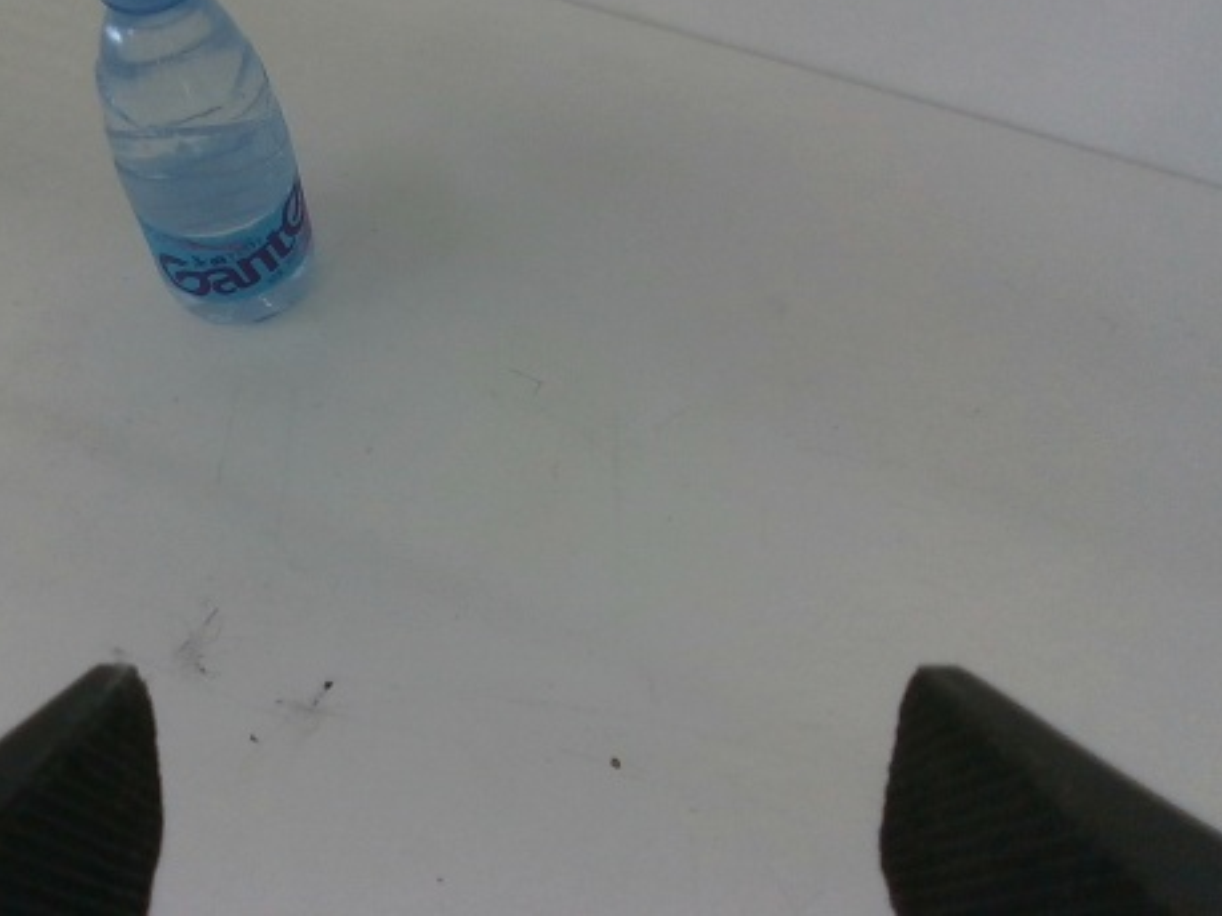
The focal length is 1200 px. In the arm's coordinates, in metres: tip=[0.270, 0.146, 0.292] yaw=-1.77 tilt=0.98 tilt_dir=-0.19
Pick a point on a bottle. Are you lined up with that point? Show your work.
Bottle: at (198, 131)
Where the gripper would land, going straight down: below the image
Gap right in the image: about -0.097 m
Gap up in the image: about 0.285 m
Image right, in the arm's axes = (cos(yaw), sin(yaw)) = (cos(-1.77), sin(-1.77)) = (-0.198, -0.980)
Image up, in the arm's axes = (-sin(yaw), cos(yaw)) = (0.980, -0.198)
Move = gap right * image right + gap up * image up = -0.097 * (-0.198, -0.980) + 0.285 * (0.980, -0.198) = (0.299, 0.039) m
Goal = tip + move = (0.270, 0.146) + (0.299, 0.039) = (0.569, 0.185) m
Distance to move = sqrt(0.299^2 + 0.039^2) = 0.302 m
Lined up (within 0.02 m)? 0.302 >= 0.02, so no
